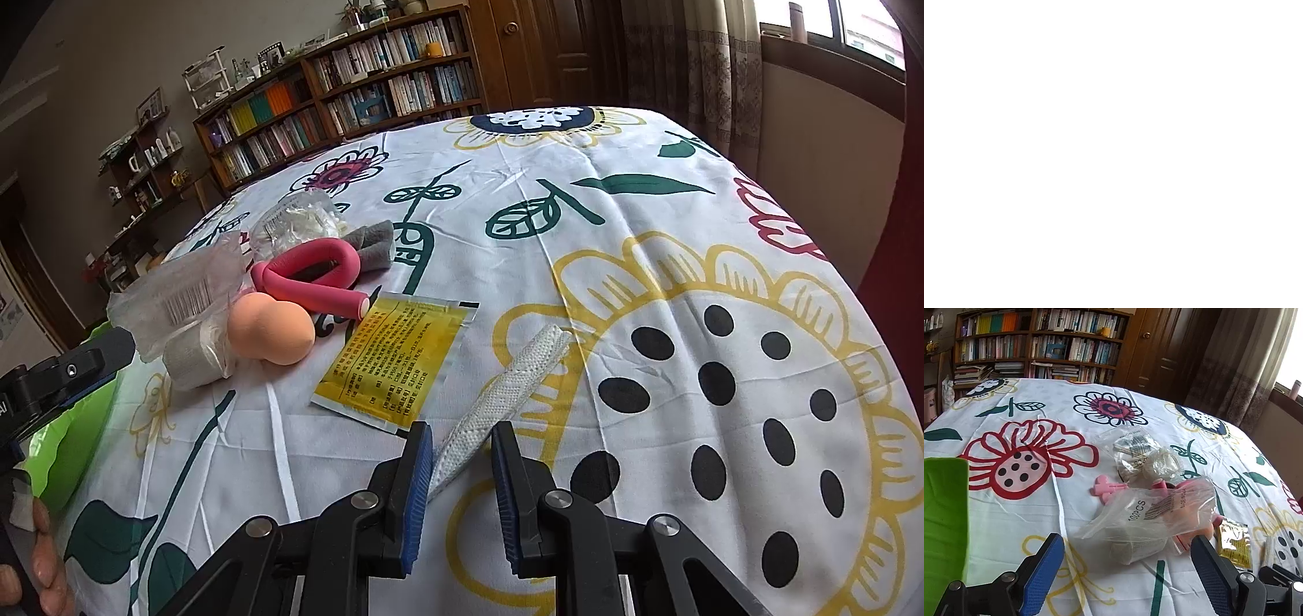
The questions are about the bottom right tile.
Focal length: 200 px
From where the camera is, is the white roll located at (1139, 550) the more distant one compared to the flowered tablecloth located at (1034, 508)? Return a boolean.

false

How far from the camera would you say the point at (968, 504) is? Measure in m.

~0.139 m

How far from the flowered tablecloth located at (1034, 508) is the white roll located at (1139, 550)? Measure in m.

~0.109 m

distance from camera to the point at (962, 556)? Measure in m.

~0.118 m

